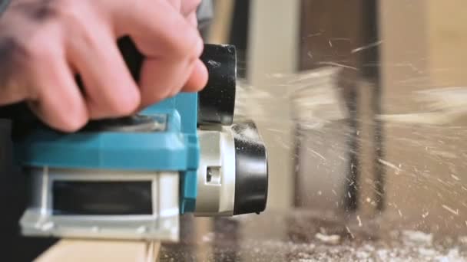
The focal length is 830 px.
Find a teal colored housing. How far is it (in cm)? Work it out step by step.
Pixel: (127, 146)
Opposite edges: (15, 152), (198, 145)
Span in the image = sqrt((198 - 15)^2 + (152 - 145)^2) = 183 px
True span ≈ 15.5 cm
Depth = focal length * true span / span in the image = 830 * 15.5 / 183 = 70.3 cm
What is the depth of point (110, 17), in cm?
65.7
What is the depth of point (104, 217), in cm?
70.9
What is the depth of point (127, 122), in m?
0.717
